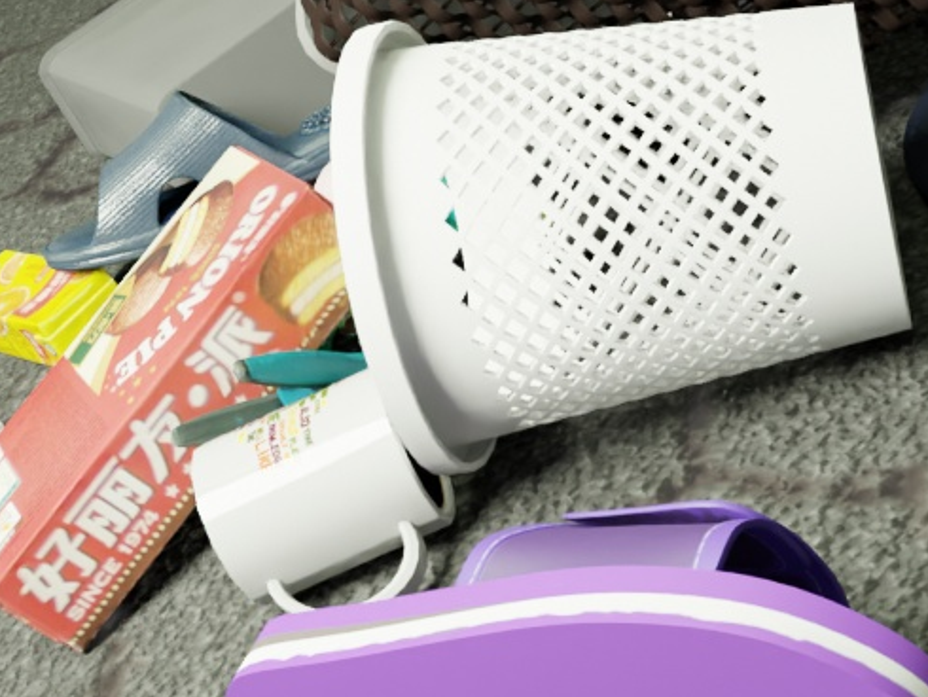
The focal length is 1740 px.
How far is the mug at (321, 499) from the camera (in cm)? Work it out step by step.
Edge pixels: (227, 575), (444, 479)
Physical size ≈ 10.1 cm
Size in pixels = √((444 - 227)² + (575 - 479)²) = 237 px
Depth = focal length × physical size / size in pixels = 1740 × 10.1 / 237 = 74.2 cm
